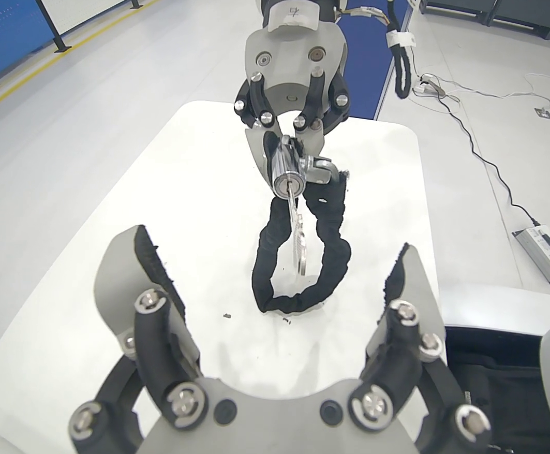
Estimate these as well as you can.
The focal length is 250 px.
Question: Camera-wise, the surface at (138, 46) or the surface at (206, 290), which is closer? Reply in plain English.
Answer: Looks like the surface at (206, 290).

Question: Camera-wise, the surface at (424, 33) or the surface at (237, 222), which is closer? Reply in plain English.
Answer: Looks like the surface at (237, 222).

Question: Camera-wise, the surface at (83, 50) or the surface at (263, 58), which is closer? Reply in plain English.
Answer: Looks like the surface at (263, 58).

Question: Any idea how far the surface at (237, 222) is from the surface at (138, 46) in m? Reply in plain English.
Answer: roughly 3.13 m

Question: Need depth of the surface at (11, 191) from the camera. I need it in m. Reply in plain English.
Answer: About 1.38 m from the camera.

Question: Distance between the surface at (424, 33) and the surface at (83, 50) please
I need it in m. Reply in plain English.
Answer: I get 3.72 m.

